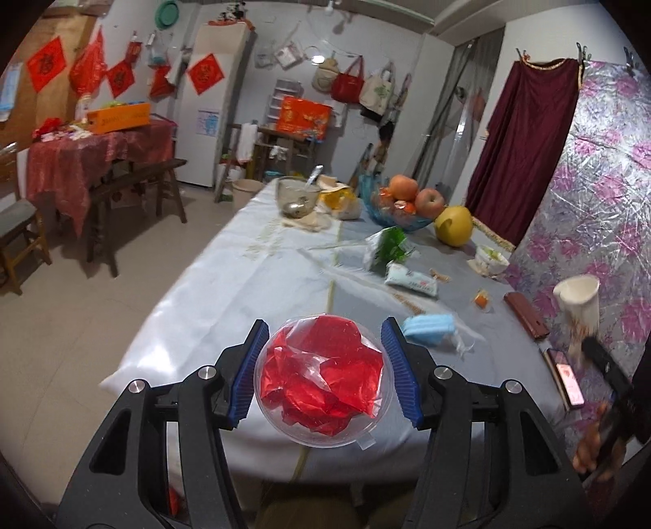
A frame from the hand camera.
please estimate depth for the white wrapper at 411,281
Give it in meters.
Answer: 0.430 m
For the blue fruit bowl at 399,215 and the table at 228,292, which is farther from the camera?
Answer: the blue fruit bowl
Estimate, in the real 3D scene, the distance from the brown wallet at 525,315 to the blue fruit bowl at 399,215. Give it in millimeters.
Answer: 420 mm
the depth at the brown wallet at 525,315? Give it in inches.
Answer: 17.5 in
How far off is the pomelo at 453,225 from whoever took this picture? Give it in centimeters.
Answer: 66.9 cm
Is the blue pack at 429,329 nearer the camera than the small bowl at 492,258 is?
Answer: yes
